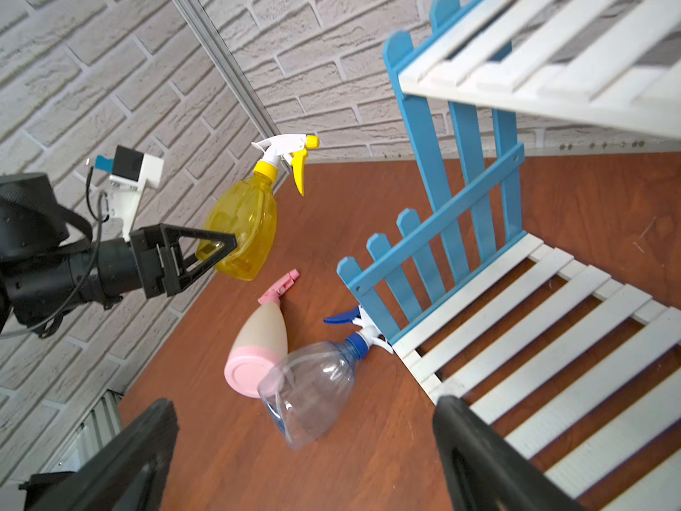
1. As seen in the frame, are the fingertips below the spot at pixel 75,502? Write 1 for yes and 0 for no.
0
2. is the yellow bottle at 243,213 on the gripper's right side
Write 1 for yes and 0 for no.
0
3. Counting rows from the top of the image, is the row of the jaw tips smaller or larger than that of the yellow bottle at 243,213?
larger
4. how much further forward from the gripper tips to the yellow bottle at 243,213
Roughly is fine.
0.29 m
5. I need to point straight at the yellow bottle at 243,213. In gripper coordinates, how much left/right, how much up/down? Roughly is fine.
0.09 m left and 0.04 m down
